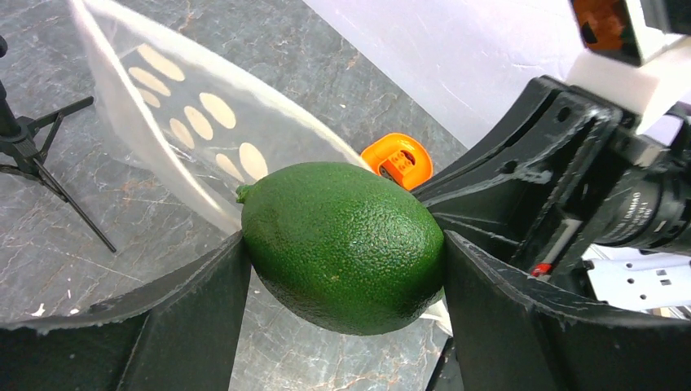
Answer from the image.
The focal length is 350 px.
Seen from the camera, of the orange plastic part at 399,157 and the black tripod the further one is the orange plastic part.
